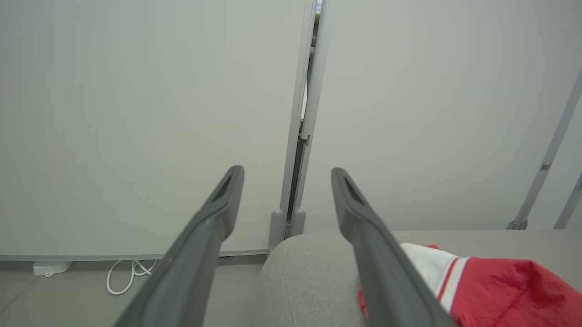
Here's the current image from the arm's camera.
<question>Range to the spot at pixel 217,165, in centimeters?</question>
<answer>Approx. 65.2 cm</answer>
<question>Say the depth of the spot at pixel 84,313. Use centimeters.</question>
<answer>Approx. 56.5 cm</answer>
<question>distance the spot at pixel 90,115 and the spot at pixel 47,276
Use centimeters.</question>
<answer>Approx. 54.9 cm</answer>
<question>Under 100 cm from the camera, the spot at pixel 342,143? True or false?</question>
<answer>True</answer>
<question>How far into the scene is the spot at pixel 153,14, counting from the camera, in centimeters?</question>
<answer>Approx. 50.3 cm</answer>
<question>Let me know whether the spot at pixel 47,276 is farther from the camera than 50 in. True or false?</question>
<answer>False</answer>
